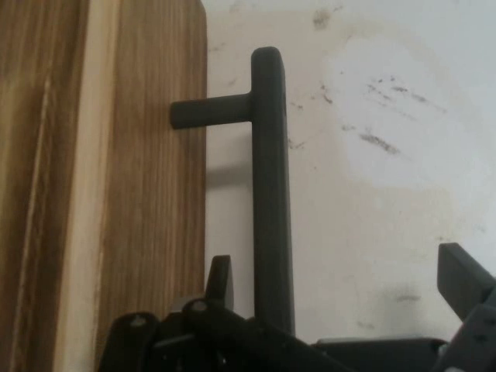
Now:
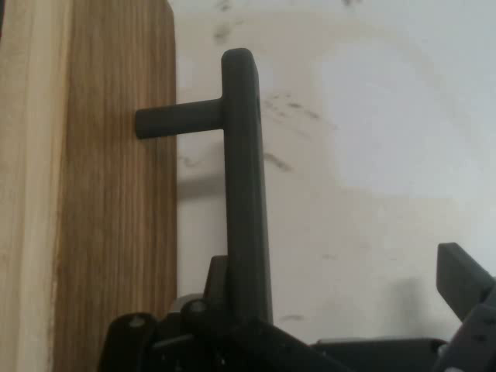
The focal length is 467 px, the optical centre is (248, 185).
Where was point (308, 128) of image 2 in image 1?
[416, 111]
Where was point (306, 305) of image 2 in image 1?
[418, 286]
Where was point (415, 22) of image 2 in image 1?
out of view
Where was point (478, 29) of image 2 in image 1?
out of view
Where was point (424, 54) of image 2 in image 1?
out of view
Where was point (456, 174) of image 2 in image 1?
out of view
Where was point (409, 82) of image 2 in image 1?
out of view
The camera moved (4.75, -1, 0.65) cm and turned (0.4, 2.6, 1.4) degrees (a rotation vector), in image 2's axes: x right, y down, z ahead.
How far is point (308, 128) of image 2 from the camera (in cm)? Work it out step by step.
Same point in image 1: (416, 111)
Lens distortion: small
Without the rotation = (416, 111) rotated by (-0.4, -2.6, -1.4) degrees = (390, 112)
Parallax in x = 390 - 308 = 82 px
Pixels from centre = 390 - 248 = 142 px
Depth = (focal length * move right - pixels from centre * move ahead) / parallax = (467 * 4.75 - 142 * 0.65) / 82 = (2218.25 - 92.3) / 82 = 2125.95 / 82 = 25.9 cm
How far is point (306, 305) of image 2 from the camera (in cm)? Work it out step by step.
Same point in image 1: (418, 286)
Lens distortion: small
Without the rotation = (418, 286) rotated by (-0.4, -2.6, -1.4) degrees = (397, 284)
Parallax in x = 397 - 306 = 91 px
Pixels from centre = 397 - 248 = 149 px
Depth = (focal length * move right - pixels from centre * move ahead) / parallax = (467 * 4.75 - 149 * 0.65) / 91 = (2218.25 - 96.85) / 91 = 2121.4 / 91 = 23.3 cm
